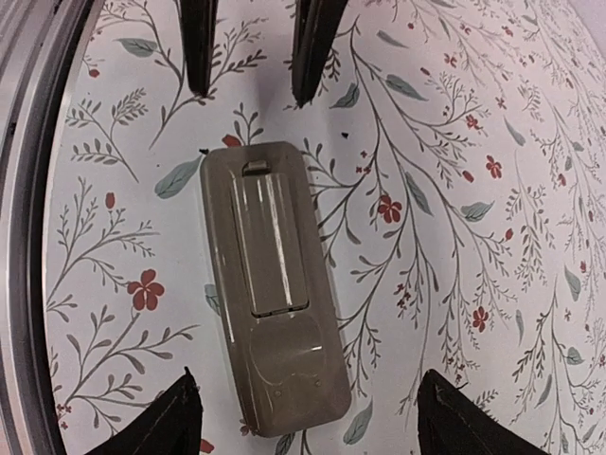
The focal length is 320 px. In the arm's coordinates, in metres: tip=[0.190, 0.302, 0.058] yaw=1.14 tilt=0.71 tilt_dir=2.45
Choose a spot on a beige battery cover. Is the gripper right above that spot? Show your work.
Beige battery cover: at (285, 348)
Going straight down, the gripper lands at: (293, 372)
Error right in the image ≈ -0.003 m
Error up in the image ≈ 0.011 m
Image right, in the arm's axes = (cos(yaw), sin(yaw)) = (cos(1.14), sin(1.14)) = (0.418, 0.909)
Image up, in the arm's axes = (-sin(yaw), cos(yaw)) = (-0.909, 0.418)
Move = error right · image right + error up · image up = -0.003 · (0.418, 0.909) + 0.011 · (-0.909, 0.418) = (-0.011, 0.002) m
Target = tip + move = (0.190, 0.302) + (-0.011, 0.002) = (0.179, 0.304) m
Length of the move = √((-0.011)² + 0.002²) = 0.011 m
Lined up (within 0.02 m)? 0.011 < 0.02, so yes
